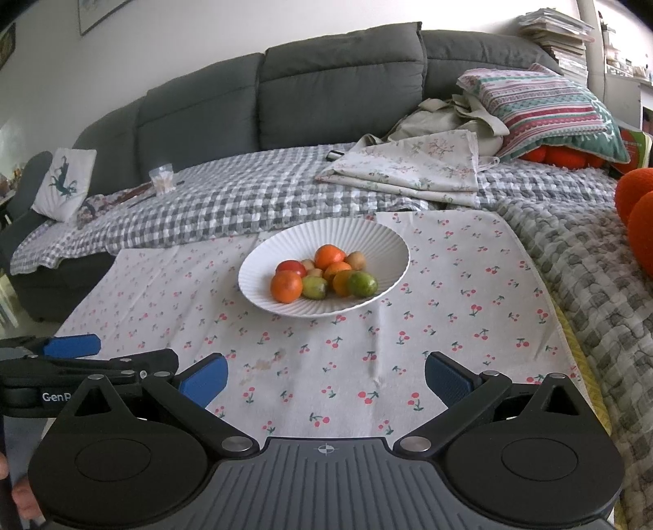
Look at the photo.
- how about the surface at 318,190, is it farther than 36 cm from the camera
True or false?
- True.
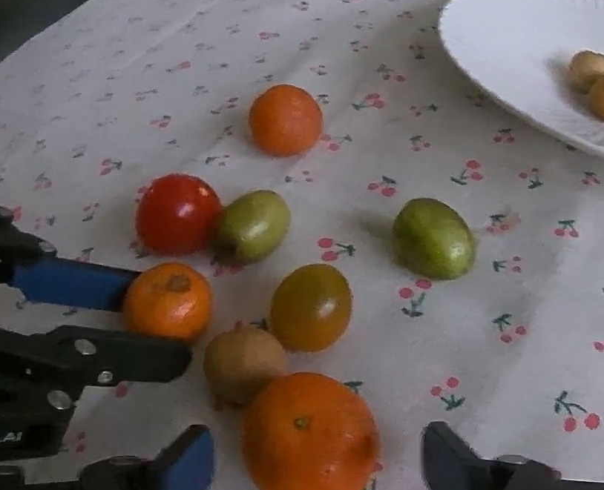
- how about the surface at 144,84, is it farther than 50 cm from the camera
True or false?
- False.
